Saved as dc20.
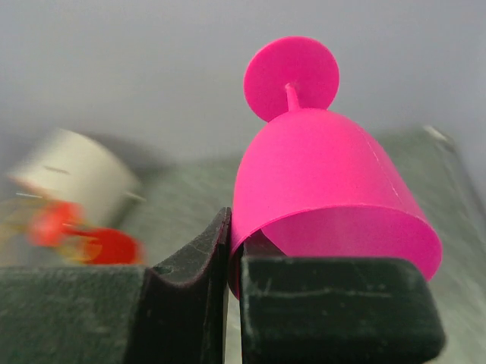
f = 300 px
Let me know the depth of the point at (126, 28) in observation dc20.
Roughly 22.9 inches.

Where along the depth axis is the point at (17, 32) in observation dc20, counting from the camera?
Estimated at 23.5 inches.

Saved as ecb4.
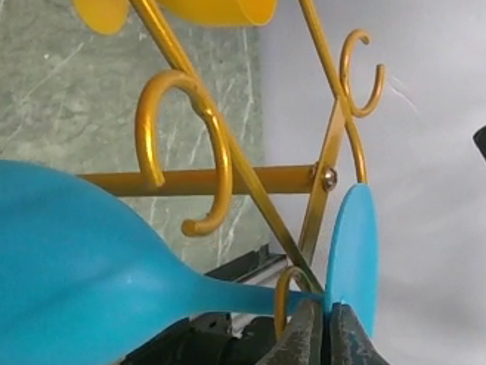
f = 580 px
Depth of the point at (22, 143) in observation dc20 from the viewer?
About 34.8 inches from the camera.

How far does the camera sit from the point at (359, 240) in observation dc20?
About 6.0 inches from the camera.

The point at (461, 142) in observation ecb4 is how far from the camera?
It's 30.5 inches away.

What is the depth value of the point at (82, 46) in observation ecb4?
Close to 22.2 inches.

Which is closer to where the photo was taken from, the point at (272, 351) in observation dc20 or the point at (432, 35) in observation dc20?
Closer: the point at (272, 351) in observation dc20

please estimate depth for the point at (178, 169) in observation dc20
Roughly 37.4 inches from the viewpoint.

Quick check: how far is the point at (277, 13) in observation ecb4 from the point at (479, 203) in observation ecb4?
I'd say 16.0 inches.

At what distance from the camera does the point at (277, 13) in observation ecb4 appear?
Its depth is about 34.7 inches.

